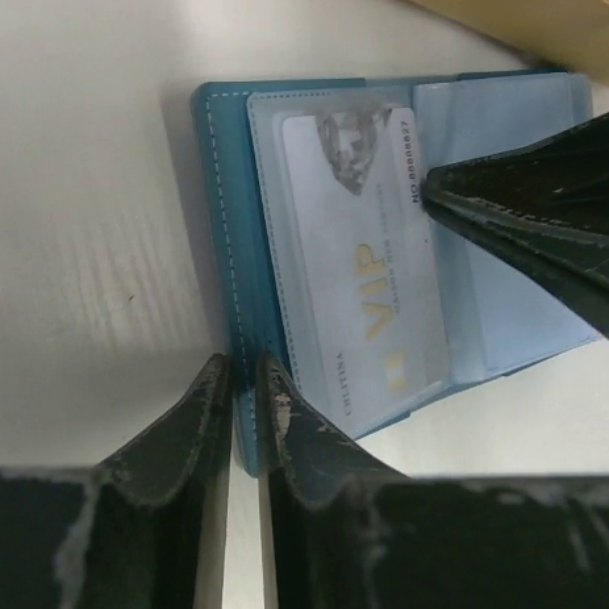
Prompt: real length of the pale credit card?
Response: About 89 millimetres

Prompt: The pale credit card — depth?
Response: About 157 millimetres

